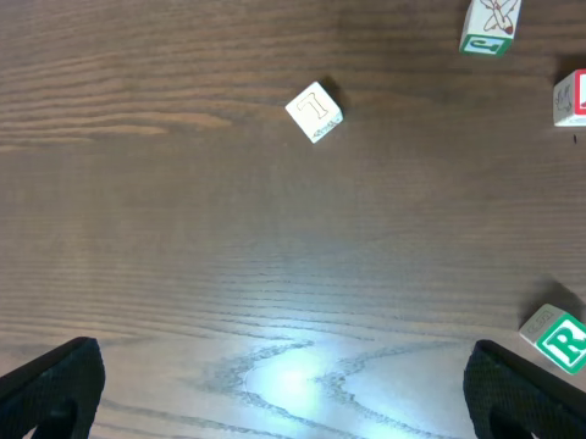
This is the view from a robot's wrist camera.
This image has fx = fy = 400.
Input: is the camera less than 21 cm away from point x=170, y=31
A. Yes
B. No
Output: B
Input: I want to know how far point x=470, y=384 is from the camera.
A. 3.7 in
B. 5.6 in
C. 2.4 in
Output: A
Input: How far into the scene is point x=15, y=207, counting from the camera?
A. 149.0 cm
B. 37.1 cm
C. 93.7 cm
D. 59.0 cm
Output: B
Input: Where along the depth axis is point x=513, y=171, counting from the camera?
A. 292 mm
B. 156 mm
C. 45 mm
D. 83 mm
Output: A
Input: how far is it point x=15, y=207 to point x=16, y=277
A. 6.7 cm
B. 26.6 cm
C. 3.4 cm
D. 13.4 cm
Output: A
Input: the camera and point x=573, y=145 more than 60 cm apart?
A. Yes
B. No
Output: B
